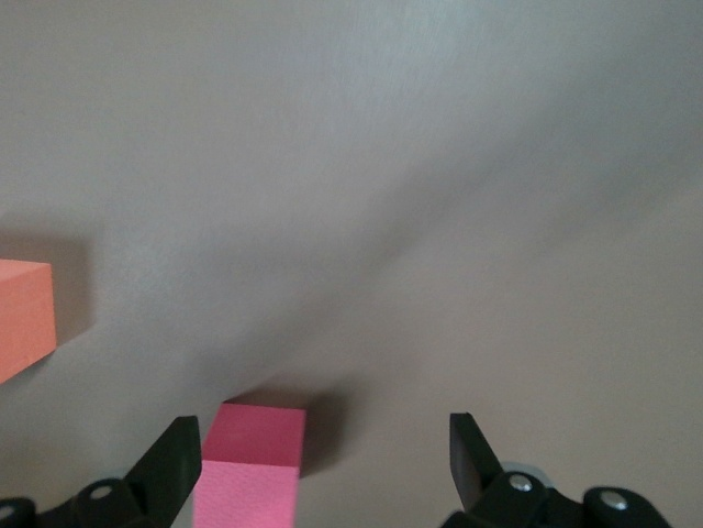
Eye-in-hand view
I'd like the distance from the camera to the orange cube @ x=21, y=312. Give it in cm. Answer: About 25.3 centimeters.
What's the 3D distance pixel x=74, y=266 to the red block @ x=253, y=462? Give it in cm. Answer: approx 17.0 centimeters
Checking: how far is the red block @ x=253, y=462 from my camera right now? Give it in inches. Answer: 9.7 inches or so.
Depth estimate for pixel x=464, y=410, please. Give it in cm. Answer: Close to 30.7 centimeters.
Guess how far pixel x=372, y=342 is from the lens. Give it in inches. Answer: Roughly 11.5 inches from the viewpoint.
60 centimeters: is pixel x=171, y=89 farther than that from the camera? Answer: no
